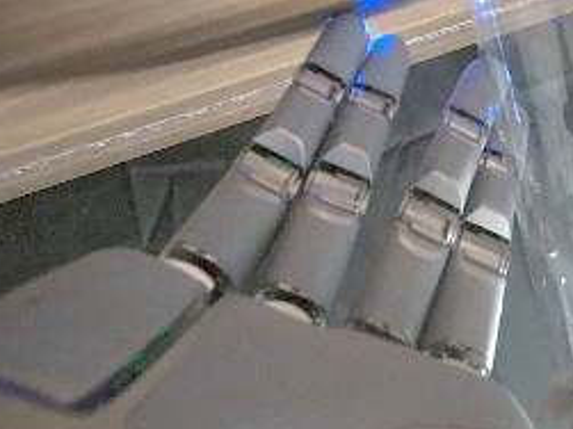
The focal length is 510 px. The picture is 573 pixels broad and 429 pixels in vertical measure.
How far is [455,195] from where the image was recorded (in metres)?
0.12

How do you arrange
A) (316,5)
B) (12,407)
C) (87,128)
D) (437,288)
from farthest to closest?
1. (87,128)
2. (316,5)
3. (437,288)
4. (12,407)

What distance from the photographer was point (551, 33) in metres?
0.10

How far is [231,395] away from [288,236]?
45mm

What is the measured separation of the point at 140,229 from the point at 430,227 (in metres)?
0.54

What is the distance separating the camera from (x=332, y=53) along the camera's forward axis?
0.13m

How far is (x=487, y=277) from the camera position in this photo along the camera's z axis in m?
0.11

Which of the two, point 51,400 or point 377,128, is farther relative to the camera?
point 377,128

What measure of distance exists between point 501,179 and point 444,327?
0.04 meters

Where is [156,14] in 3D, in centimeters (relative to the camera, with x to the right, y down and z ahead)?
(-2.5, -3.7, 11.1)

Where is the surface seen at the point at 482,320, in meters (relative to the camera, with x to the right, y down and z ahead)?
(0.043, 0.022, 0.106)

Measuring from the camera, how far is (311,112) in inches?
4.80

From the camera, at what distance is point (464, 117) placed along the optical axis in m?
0.13

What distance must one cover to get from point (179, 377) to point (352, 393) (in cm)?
2.1

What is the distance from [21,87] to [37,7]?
5.5 cm

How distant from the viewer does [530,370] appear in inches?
24.72

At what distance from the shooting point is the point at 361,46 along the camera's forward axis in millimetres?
137

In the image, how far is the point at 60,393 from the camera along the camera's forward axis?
0.209 feet

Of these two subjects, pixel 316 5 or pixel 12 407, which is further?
pixel 316 5

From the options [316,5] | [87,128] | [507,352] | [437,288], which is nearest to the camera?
[437,288]

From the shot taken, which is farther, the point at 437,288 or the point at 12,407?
the point at 437,288

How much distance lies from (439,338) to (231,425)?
0.06 meters

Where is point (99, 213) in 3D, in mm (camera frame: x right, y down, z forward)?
(-194, -2, 622)
